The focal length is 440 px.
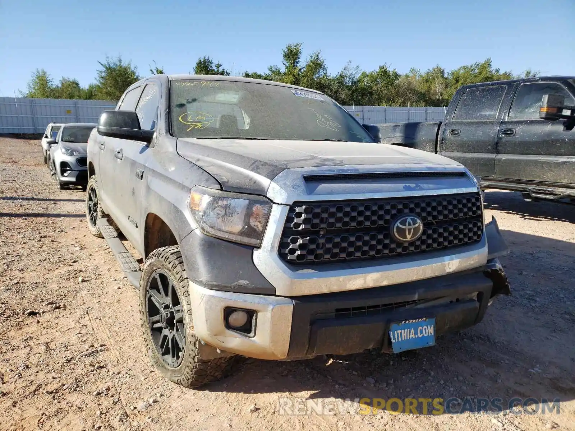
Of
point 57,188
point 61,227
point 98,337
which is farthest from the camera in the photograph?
point 57,188

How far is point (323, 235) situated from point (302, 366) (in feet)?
3.80

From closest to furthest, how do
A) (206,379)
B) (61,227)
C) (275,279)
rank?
(275,279), (206,379), (61,227)

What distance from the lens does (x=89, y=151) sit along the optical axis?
5496 mm

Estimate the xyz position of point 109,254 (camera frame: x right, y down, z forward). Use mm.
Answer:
(-2159, 473, 5320)

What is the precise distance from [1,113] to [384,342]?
32.9 metres

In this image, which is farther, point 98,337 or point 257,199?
point 98,337

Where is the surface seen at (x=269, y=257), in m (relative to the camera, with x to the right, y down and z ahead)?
(-0.08, 0.20, 2.05)

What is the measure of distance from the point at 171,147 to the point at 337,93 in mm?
40523

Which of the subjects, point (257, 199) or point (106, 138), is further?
point (106, 138)

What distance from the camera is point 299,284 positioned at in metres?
2.04

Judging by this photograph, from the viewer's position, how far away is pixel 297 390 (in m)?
2.60

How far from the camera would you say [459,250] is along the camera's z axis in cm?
250

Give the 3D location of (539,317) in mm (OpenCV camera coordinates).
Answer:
(2052, 830, 3576)

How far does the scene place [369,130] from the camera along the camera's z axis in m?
4.11

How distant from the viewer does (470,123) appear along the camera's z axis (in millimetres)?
7449

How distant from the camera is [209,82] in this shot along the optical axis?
3596mm

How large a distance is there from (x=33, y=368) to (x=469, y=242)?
2.79 meters

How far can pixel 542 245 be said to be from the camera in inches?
219

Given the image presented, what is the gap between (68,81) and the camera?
50.5 m

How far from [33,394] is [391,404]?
203 centimetres

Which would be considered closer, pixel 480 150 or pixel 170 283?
pixel 170 283

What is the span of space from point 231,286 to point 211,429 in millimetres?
795
